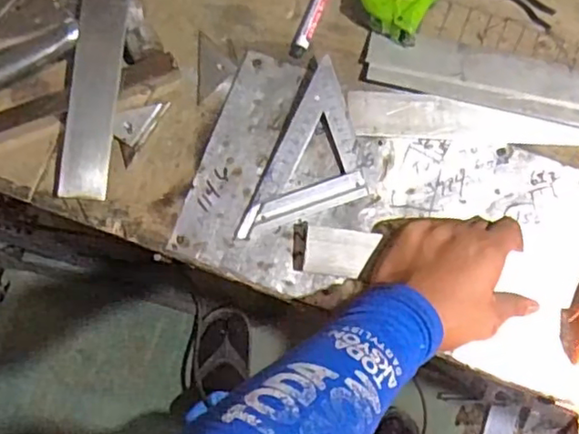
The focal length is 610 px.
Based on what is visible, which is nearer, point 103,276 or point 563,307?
point 563,307

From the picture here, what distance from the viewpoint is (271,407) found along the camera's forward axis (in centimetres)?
30.7

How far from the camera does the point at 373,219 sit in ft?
1.699

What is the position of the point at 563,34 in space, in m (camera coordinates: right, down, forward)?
(0.244, -0.162, 0.529)

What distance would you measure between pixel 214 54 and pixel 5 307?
0.990m

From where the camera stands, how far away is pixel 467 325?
1.433 feet

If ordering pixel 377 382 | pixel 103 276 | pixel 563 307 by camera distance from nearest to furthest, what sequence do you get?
1. pixel 377 382
2. pixel 563 307
3. pixel 103 276

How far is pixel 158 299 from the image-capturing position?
1292mm

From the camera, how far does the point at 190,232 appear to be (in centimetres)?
52.8

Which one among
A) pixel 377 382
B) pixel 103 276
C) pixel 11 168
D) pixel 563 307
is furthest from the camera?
pixel 103 276

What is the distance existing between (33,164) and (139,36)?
14.8 cm

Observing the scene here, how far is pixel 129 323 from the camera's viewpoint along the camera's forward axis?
4.269ft

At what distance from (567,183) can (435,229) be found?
140 millimetres

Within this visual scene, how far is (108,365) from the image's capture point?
1302 millimetres

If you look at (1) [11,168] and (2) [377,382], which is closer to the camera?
(2) [377,382]

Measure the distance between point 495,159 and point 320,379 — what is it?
0.281 metres

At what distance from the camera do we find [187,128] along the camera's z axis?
541mm

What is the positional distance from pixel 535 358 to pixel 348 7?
346mm

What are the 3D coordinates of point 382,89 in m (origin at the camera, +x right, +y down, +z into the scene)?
(0.080, -0.110, 0.522)

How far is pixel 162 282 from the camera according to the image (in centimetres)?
129.0

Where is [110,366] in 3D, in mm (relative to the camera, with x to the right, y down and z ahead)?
(-376, 315, 1302)

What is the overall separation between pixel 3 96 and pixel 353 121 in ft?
1.008

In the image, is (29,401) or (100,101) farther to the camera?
(29,401)
